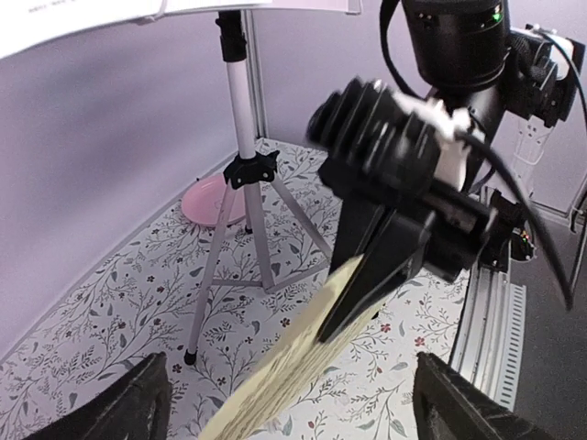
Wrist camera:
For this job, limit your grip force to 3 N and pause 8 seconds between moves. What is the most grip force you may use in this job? 3 N
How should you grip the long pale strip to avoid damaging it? Gently, without crushing it
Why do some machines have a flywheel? A flywheel stores energy and helps keep the machine's speed steady.
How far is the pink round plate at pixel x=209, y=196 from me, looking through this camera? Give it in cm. 77.6 cm
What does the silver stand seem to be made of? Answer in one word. Metal
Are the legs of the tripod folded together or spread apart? The tripod's legs are spread apart.
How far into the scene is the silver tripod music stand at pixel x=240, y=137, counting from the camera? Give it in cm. 33.4 cm
